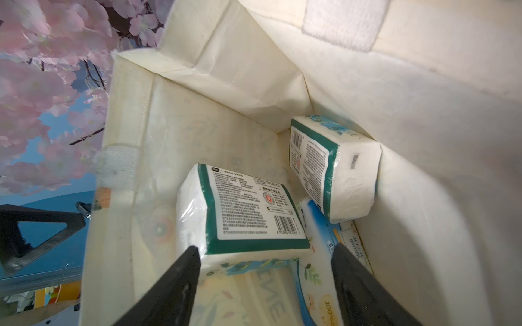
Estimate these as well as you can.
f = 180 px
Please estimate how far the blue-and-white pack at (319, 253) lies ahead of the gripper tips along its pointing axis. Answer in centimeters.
8.1 cm or so.

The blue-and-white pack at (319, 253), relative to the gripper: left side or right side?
Should be right.

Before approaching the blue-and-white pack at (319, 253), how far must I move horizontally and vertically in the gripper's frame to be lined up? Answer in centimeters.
It's 6.8 cm to the right and 10.0 cm down in the gripper's frame.

